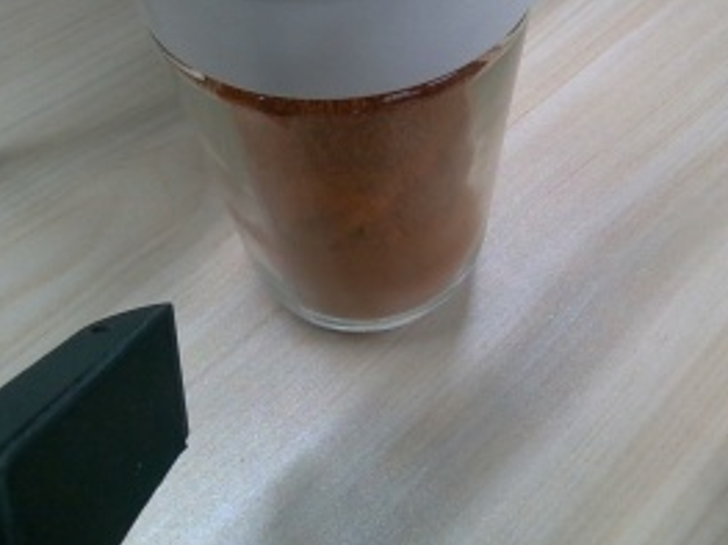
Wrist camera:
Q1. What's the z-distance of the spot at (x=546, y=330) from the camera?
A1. From the look of it, the spot at (x=546, y=330) is 14.6 centimetres from the camera.

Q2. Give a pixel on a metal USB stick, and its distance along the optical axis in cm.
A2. I don't see the metal USB stick anywhere in the frame.

